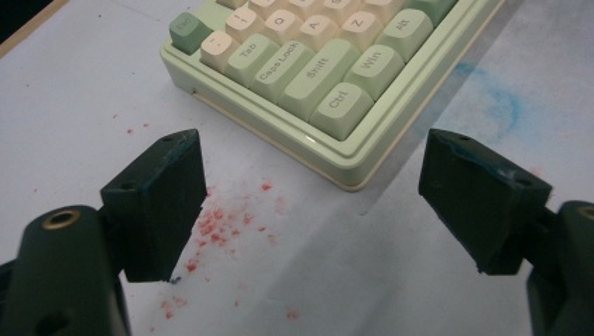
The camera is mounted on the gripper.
Q1. I want to know how far the spot at pixel x=492, y=290 is from the camera.
(A) 0.050 m (B) 0.104 m (C) 0.215 m
A1. (B) 0.104 m

Q2. Is the spot at pixel x=135, y=60 more remote from the camera than the spot at pixel x=341, y=235?
(A) No (B) Yes
A2. (B) Yes

Q3. Is the spot at pixel x=133, y=298 set back farther from the camera than the spot at pixel x=114, y=45?
(A) No (B) Yes
A3. (A) No

Q4. Say the depth of the spot at pixel x=271, y=156.
(A) 0.284 m (B) 0.156 m
A4. (B) 0.156 m

Q5. What distance is the spot at pixel x=535, y=23 from the camera at?
(A) 0.147 m (B) 0.068 m
A5. (A) 0.147 m

